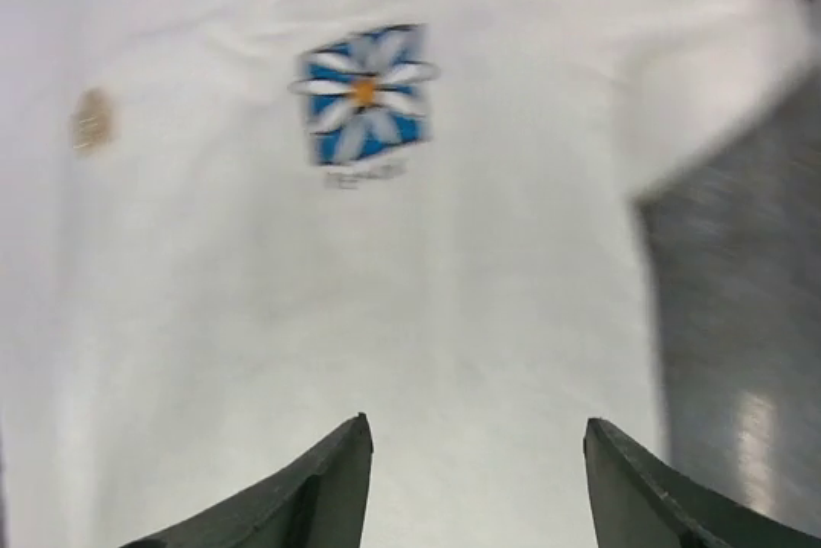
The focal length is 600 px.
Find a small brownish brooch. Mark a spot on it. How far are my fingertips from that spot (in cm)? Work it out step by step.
Where the fingertips would meet: pixel (477, 434), depth ≈ 14.9 cm
Small brownish brooch: pixel (92, 121), depth ≈ 41.0 cm
Ahead = object depth − fingertip depth = 41.0 − 14.9 = 26.1 cm
Right of the fingertips ≈ -27.1 cm
Down from the fingertips ≈ -18.0 cm
Distance = √(ahead² + right² + down²) = √(26.1² + (-27.1)² + (-18.0)²) = 41.7 cm
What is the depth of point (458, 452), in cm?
33.1
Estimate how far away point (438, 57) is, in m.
0.33
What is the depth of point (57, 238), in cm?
42.4
